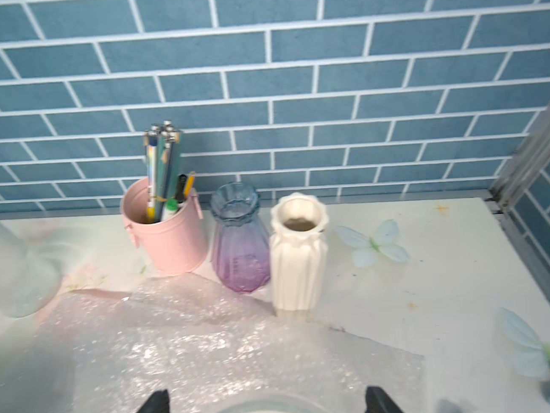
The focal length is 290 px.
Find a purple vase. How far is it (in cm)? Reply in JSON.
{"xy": [240, 257], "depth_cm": 37.1}
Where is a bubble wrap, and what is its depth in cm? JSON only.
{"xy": [186, 337], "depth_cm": 39.1}
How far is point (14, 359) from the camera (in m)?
0.388
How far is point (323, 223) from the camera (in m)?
0.257
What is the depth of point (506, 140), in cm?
47.7
